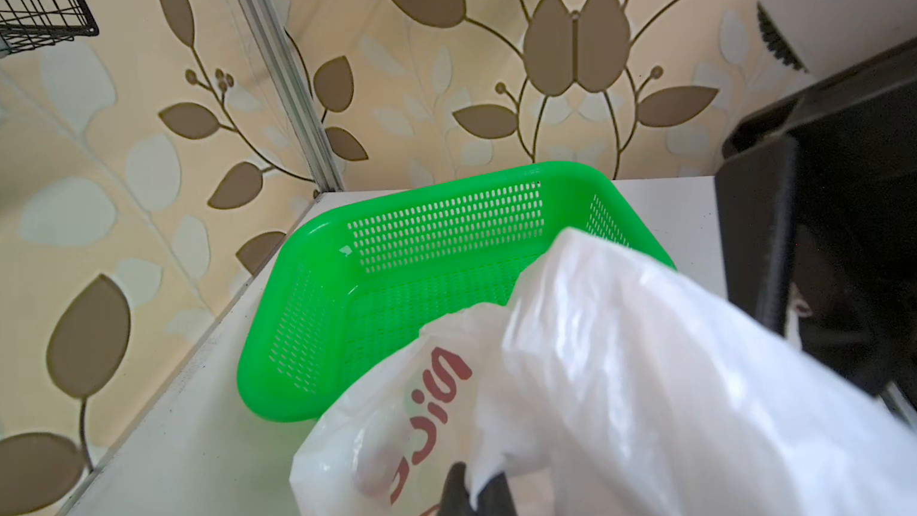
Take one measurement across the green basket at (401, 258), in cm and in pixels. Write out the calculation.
Physical span ≈ 38.6 cm
Opposite edges: (244, 347), (617, 190)
Span in the image = √((617 − 244)² + (347 − 190)²) = 405 px
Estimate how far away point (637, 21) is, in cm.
54.5
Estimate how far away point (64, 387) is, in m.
0.39
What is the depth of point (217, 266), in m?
0.55
